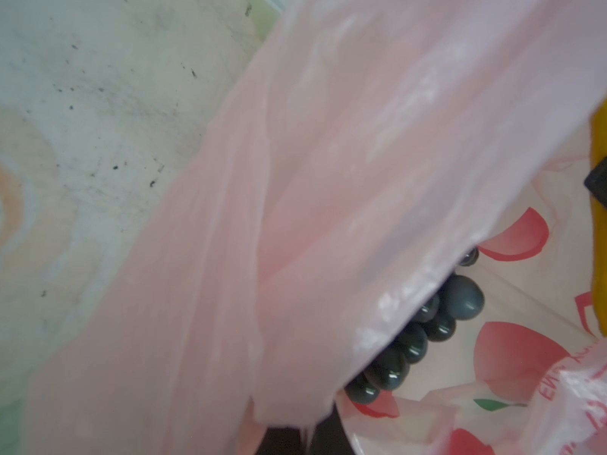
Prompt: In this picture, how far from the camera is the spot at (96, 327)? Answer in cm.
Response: That's 10.3 cm.

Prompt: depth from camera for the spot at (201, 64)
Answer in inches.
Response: The camera is 5.1 in from the spot at (201, 64).

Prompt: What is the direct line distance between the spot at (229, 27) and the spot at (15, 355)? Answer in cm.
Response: It's about 16.3 cm.

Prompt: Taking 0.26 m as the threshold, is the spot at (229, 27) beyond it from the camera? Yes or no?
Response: no

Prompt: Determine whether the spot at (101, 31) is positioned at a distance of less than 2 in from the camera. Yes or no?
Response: no

